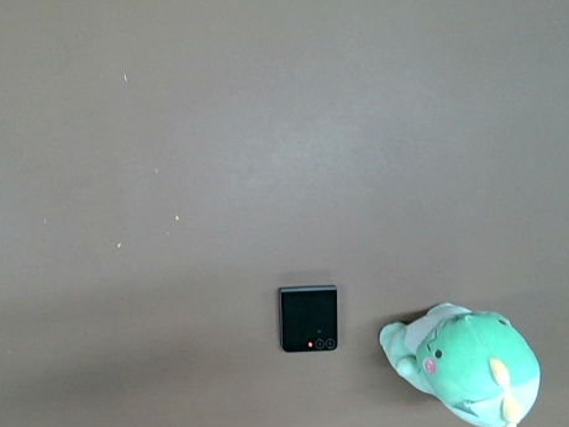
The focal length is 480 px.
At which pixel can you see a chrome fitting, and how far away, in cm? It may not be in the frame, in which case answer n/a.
n/a
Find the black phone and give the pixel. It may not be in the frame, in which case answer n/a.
[309, 319]
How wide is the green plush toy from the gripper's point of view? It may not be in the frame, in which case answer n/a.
10.1 cm.
